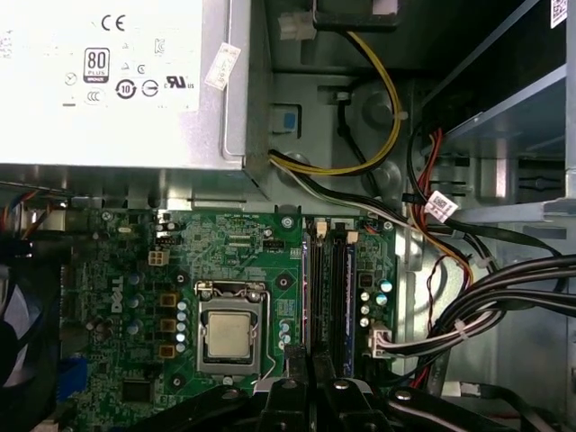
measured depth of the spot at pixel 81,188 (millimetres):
207
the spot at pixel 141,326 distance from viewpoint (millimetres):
257
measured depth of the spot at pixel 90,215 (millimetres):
259
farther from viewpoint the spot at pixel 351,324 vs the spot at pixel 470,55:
spot at pixel 351,324
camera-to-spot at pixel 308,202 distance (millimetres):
266
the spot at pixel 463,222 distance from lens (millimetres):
183
